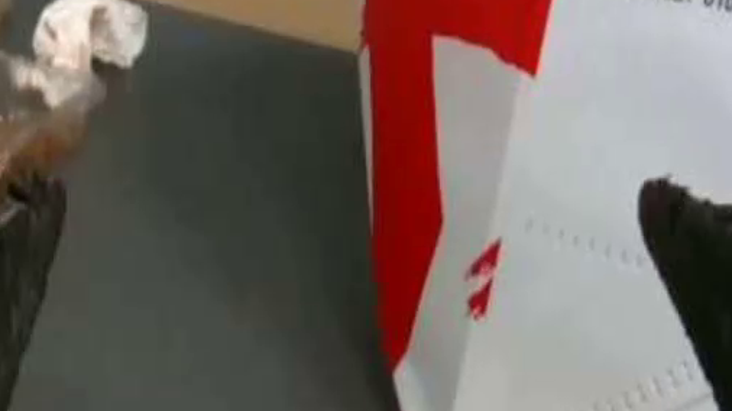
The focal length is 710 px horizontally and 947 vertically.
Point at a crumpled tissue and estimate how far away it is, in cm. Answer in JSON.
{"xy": [90, 28], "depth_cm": 48.3}
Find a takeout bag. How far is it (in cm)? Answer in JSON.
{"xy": [671, 115], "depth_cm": 20.9}
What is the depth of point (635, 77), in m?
0.21
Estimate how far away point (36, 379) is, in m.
0.29
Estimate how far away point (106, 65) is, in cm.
49.7
